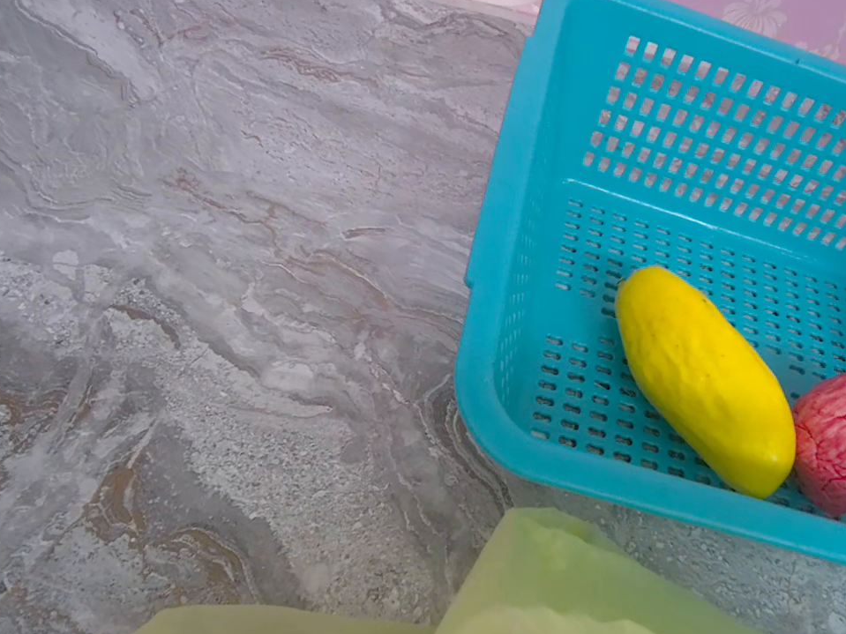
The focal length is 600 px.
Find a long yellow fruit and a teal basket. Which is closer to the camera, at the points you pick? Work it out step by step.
Long yellow fruit: at (700, 370), depth: about 29.1 cm
Teal basket: at (694, 150), depth: about 37.2 cm
Compare the depths: 29.1 < 37.2
Closer: long yellow fruit
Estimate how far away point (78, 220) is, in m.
0.309
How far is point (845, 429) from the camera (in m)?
0.285
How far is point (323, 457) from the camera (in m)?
0.284
